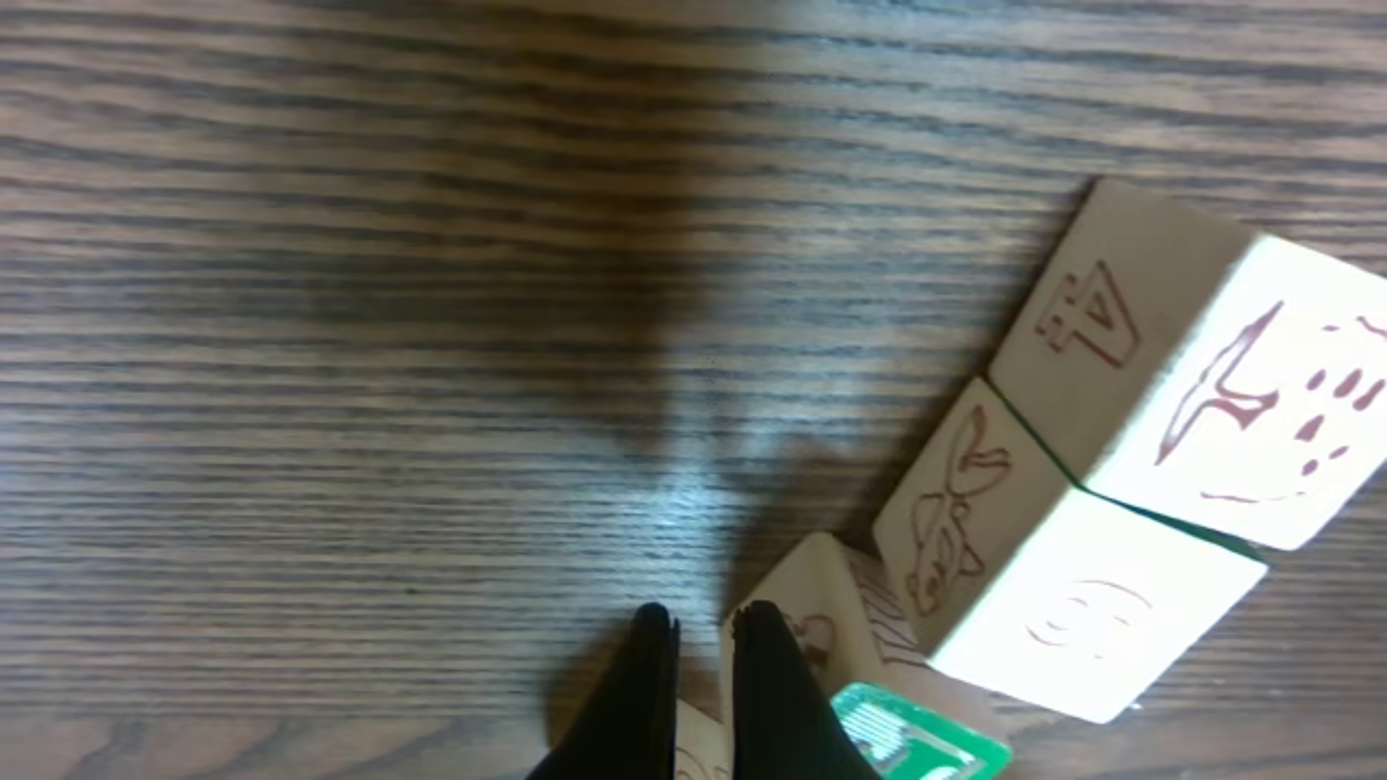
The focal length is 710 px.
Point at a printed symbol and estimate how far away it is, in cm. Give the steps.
Pixel: (1086, 315)
Edge pixels: (1046, 343), (1125, 306)
Size in pixels = sqrt((1125 - 1046)^2 + (343 - 306)^2) = 87 px
Physical size ≈ 1.1 cm
Depth = focal length * physical size / size in pixels = 710 * 1.1 / 87 = 9.0 cm
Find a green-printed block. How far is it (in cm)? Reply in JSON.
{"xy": [917, 746], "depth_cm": 9.5}
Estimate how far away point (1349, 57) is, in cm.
8.4
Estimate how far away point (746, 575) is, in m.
0.120
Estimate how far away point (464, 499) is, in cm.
11.2
